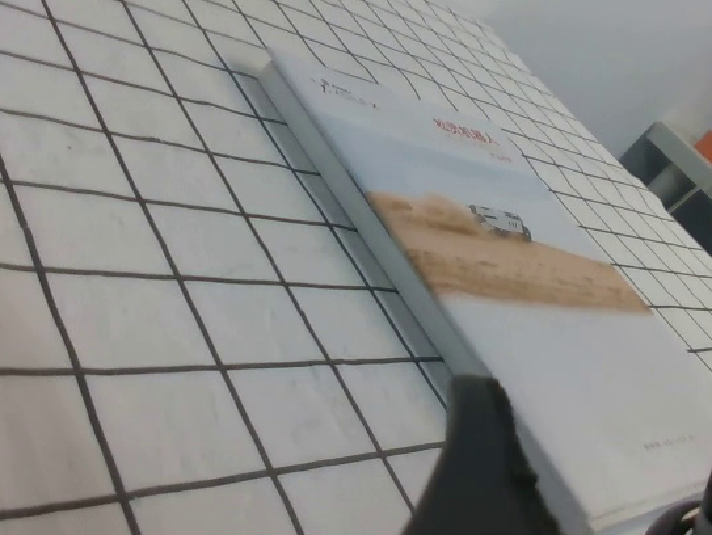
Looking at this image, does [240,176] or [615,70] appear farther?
[615,70]

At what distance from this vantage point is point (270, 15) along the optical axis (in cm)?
52.9

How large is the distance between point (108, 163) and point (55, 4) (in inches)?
4.56

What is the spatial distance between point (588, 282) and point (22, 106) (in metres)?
0.307

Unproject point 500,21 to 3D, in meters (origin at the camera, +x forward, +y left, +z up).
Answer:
(0.939, -0.170, 0.290)

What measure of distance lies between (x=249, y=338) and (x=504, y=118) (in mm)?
459

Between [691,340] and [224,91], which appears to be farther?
[691,340]

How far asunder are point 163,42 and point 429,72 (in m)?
0.288

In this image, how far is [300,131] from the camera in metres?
0.409

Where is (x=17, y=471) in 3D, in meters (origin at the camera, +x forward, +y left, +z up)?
(0.191, 0.080, -0.049)

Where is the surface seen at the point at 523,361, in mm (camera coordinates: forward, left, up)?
(339, -72, -40)

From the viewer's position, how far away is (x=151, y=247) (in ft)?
0.921

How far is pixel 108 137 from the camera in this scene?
316 millimetres

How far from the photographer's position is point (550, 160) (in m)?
0.657

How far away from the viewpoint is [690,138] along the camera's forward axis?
4.241ft

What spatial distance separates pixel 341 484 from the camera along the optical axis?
248mm

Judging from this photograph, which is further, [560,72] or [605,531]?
[560,72]

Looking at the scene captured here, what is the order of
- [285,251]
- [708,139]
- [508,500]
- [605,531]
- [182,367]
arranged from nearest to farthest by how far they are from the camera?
1. [508,500]
2. [182,367]
3. [605,531]
4. [285,251]
5. [708,139]

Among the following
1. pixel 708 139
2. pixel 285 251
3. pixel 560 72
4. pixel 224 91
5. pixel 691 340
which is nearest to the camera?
pixel 285 251

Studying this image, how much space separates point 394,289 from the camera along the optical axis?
35.7 cm

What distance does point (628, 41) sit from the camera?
107.7 cm

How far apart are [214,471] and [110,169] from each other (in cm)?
13.2

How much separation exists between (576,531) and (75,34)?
0.295m
